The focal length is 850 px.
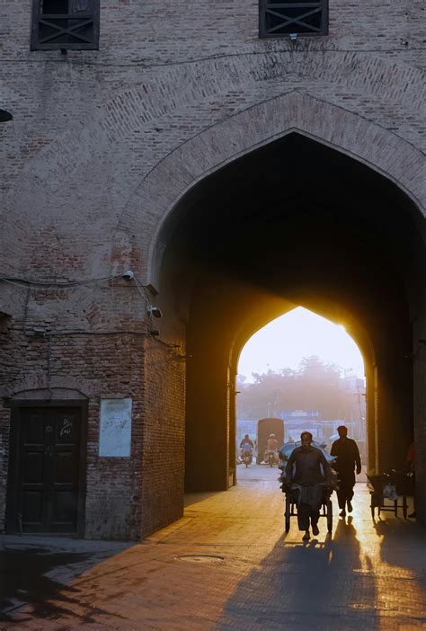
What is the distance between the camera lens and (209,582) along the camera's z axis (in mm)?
8688

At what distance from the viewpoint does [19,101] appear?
1345cm

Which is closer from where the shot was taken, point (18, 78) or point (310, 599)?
point (310, 599)

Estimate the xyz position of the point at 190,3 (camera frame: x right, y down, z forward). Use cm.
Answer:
(-37, -502, 1367)

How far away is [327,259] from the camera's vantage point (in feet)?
66.1

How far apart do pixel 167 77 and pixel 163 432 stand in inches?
224

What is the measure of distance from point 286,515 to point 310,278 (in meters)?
9.54

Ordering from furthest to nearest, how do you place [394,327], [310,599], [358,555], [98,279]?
[394,327]
[98,279]
[358,555]
[310,599]

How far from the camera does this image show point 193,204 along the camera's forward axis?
14133 millimetres

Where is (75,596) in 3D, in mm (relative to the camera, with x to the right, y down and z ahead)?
(-1255, 2571, 7785)

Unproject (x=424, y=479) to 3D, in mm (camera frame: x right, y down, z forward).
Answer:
(3531, 2737, 14188)

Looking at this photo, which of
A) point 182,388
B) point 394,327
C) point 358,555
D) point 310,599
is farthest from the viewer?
point 394,327

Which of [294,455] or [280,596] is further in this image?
[294,455]

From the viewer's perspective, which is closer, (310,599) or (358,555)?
(310,599)

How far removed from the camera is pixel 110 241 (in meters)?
12.9

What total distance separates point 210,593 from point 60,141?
25.7 ft

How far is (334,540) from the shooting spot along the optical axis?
12383 millimetres

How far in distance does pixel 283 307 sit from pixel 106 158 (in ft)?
36.8

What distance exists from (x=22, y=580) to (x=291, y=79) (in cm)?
863

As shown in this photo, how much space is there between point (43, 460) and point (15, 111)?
5460mm

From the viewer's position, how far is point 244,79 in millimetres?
13414

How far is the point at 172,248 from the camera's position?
14414 mm

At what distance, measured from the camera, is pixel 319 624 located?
679cm
